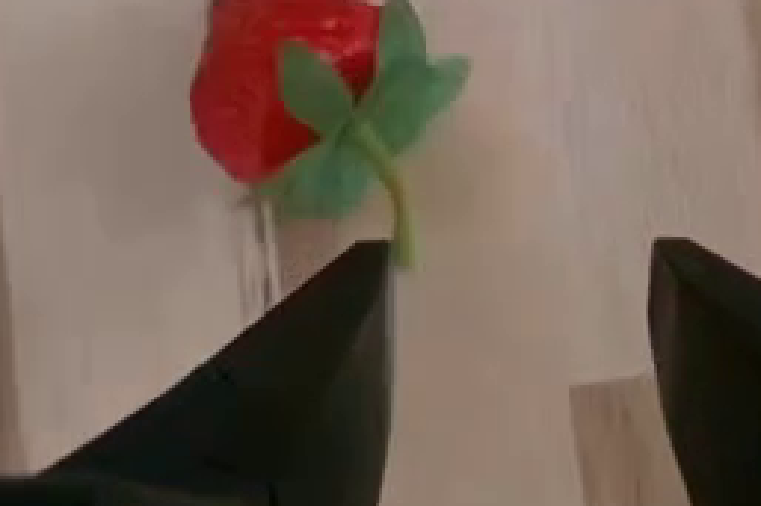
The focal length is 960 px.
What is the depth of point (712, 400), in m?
0.086
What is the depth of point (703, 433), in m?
0.088
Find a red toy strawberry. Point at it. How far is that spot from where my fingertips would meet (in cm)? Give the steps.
Where the fingertips would meet: at (537, 277), depth ≈ 10.9 cm
Red toy strawberry: at (318, 93), depth ≈ 12.8 cm
Ahead = object depth − fingertip depth = 12.8 − 10.9 = 1.9 cm
Right of the fingertips ≈ -2.7 cm
Down from the fingertips ≈ -2.1 cm
Total distance = √(ahead² + right² + down²) = √(1.9² + (-2.7)² + (-2.1)²) = 3.9 cm
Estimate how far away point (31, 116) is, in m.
0.155
